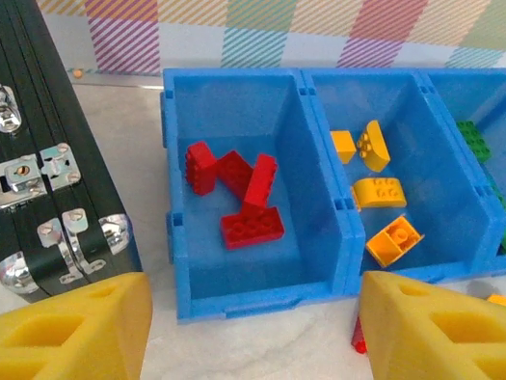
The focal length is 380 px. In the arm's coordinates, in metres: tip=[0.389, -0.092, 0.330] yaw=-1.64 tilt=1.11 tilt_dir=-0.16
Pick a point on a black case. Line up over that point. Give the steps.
Black case: at (59, 225)
Going straight down, the gripper lands: below the image
Error right in the image ≈ -0.081 m
Error up in the image ≈ 0.057 m
Image right, in the arm's axes = (cos(yaw), sin(yaw)) = (cos(-1.64), sin(-1.64)) = (-0.069, -0.998)
Image up, in the arm's axes = (-sin(yaw), cos(yaw)) = (0.998, -0.069)
Move = error right · image right + error up · image up = -0.081 · (-0.069, -0.998) + 0.057 · (0.998, -0.069) = (0.062, 0.077) m
New position = tip + move = (0.389, -0.092) + (0.062, 0.077) = (0.451, -0.015) m
Length of the move = √(0.062² + 0.077²) = 0.099 m
Lined up before the move (within 0.02 m)? 0.099 ≥ 0.02, so no
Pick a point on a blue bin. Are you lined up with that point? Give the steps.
Blue bin: at (250, 112)
Going straight down, the gripper lands: below the image
Error right in the image ≈ 0.042 m
Error up in the image ≈ 0.282 m
Image right, in the arm's axes = (cos(yaw), sin(yaw)) = (cos(-1.64), sin(-1.64)) = (-0.069, -0.998)
Image up, in the arm's axes = (-sin(yaw), cos(yaw)) = (0.998, -0.069)
Move = error right · image right + error up · image up = 0.042 · (-0.069, -0.998) + 0.282 · (0.998, -0.069) = (0.279, -0.061) m
New position = tip + move = (0.389, -0.092) + (0.279, -0.061) = (0.668, -0.153) m
Length of the move = √(0.279² + (-0.061)²) = 0.286 m
Lined up (within 0.02 m)? 0.286 ≥ 0.02, so no
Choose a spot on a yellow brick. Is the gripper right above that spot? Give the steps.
Yellow brick: at (341, 138)
Going straight down, the gripper lands: below the image
Error right in the image ≈ 0.163 m
Error up in the image ≈ 0.275 m
Image right, in the arm's axes = (cos(yaw), sin(yaw)) = (cos(-1.64), sin(-1.64)) = (-0.069, -0.998)
Image up, in the arm's axes = (-sin(yaw), cos(yaw)) = (0.998, -0.069)
Move = error right · image right + error up · image up = 0.163 · (-0.069, -0.998) + 0.275 · (0.998, -0.069) = (0.263, -0.182) m
New position = tip + move = (0.389, -0.092) + (0.263, -0.182) = (0.652, -0.274) m
Length of the move = √(0.263² + (-0.182)²) = 0.320 m
Lined up (within 0.02 m)? 0.320 ≥ 0.02, so no
